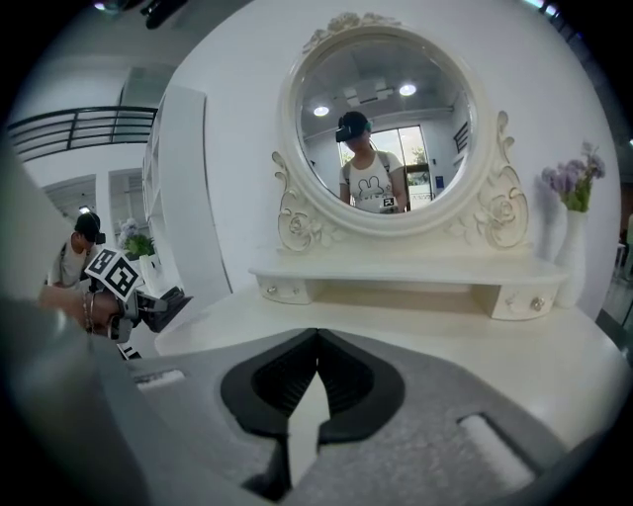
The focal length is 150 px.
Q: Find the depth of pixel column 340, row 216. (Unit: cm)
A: I'd say 35.2 cm.
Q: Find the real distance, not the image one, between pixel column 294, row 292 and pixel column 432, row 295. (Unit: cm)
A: ~32.4 cm
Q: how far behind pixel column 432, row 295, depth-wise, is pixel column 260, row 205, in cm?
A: Roughly 23.9 cm farther from the camera.
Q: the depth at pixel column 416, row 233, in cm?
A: It's roughly 28.8 cm from the lens.
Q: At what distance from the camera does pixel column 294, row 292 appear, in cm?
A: I'd estimate 34.5 cm.
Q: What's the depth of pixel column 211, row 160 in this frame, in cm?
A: I'd estimate 61.1 cm.
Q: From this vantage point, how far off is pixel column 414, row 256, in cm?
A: Somewhere near 30.6 cm.
